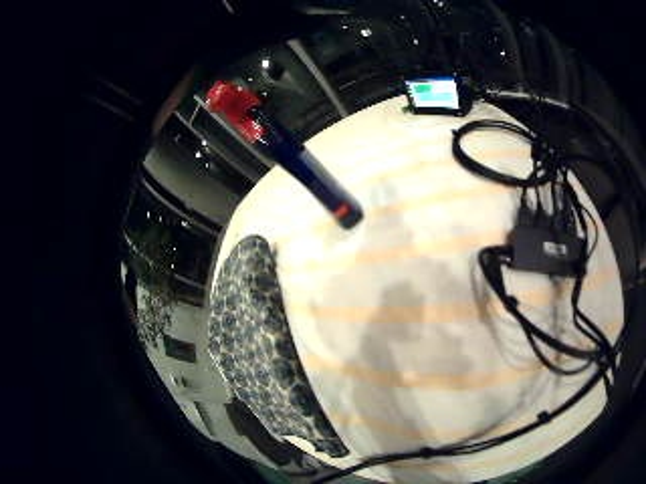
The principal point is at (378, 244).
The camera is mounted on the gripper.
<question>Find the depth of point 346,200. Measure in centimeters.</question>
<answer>18.3 cm.</answer>
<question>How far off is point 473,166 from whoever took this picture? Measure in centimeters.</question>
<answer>Approximately 16.0 cm.</answer>
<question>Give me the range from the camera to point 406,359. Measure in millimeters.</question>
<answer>Looks like 128 mm.</answer>
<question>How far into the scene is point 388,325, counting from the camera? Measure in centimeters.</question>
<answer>I'd estimate 14.9 cm.</answer>
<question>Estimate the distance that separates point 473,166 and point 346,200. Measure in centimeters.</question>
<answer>About 15.6 cm apart.</answer>
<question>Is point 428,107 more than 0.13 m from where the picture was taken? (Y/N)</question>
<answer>Y</answer>
